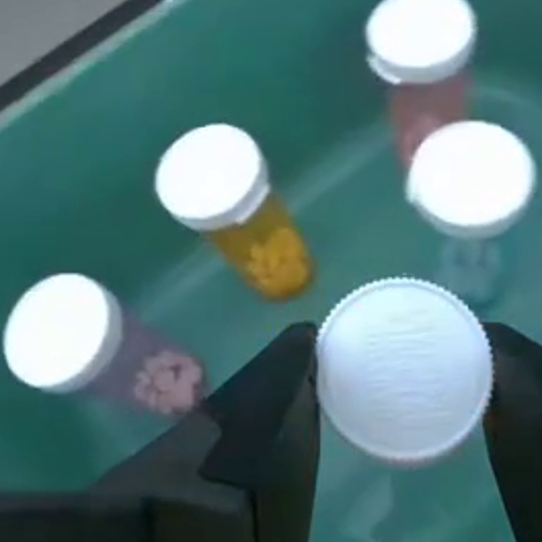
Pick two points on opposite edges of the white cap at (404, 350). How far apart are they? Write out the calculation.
True size ≈ 2.6 cm
Endpoints: (404, 280), (404, 465)
Size in the image = 465 − 280 = 185 px
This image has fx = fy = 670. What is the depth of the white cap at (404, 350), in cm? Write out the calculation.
Depth = focal length × true size / size in the image = 670 × 2.6 / 185 = 9.4 cm
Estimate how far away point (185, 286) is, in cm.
21.5
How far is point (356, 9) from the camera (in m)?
0.188
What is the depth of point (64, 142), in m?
0.164
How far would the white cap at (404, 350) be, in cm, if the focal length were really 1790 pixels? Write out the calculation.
Depth = focal length × true size / size in the image = 1790 × 2.6 / 185 = 25.2 cm
